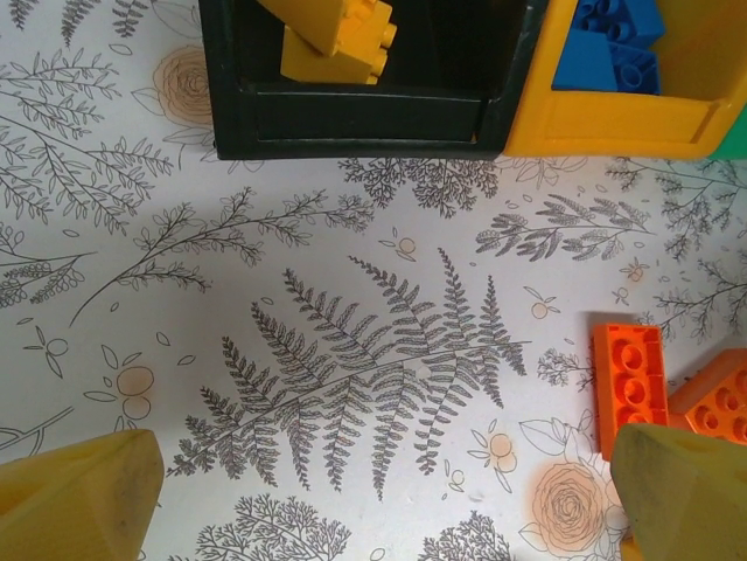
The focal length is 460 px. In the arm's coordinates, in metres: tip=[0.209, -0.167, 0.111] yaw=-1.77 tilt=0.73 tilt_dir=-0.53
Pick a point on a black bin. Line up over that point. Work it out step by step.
Black bin: pixel (350, 129)
Going straight down, the gripper lands at: (317, 419)
Offset right in the picture ≈ 0.006 m
Offset up in the picture ≈ 0.111 m
Picture right, in the arm's axes = (cos(yaw), sin(yaw)) = (cos(-1.77), sin(-1.77)) = (-0.198, -0.980)
Picture up, in the arm's axes = (-sin(yaw), cos(yaw)) = (0.980, -0.198)
Move = offset right × picture right + offset up × picture up = 0.006 × (-0.198, -0.980) + 0.111 × (0.980, -0.198) = (0.108, -0.028) m
Goal = tip + move = (0.209, -0.167) + (0.108, -0.028) = (0.317, -0.195) m
Distance to move = √(0.108² + (-0.028)²) = 0.112 m
Lined up to begin with (within 0.02 m)? 0.112 ≥ 0.02, so no
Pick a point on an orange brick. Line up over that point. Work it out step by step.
Orange brick: pixel (629, 386)
Going straight down, the gripper lands at: (317, 419)
Offset right in the picture ≈ 0.152 m
Offset up in the picture ≈ 0.012 m
Picture right, in the arm's axes = (cos(yaw), sin(yaw)) = (cos(-1.77), sin(-1.77)) = (-0.198, -0.980)
Picture up, in the arm's axes = (-sin(yaw), cos(yaw)) = (0.980, -0.198)
Move = offset right × picture right + offset up × picture up = 0.152 × (-0.198, -0.980) + 0.012 × (0.980, -0.198) = (-0.018, -0.151) m
Goal = tip + move = (0.209, -0.167) + (-0.018, -0.151) = (0.191, -0.318) m
Distance to move = √((-0.018)² + (-0.151)²) = 0.152 m
Lined up to begin with (within 0.02 m)? 0.152 ≥ 0.02, so no
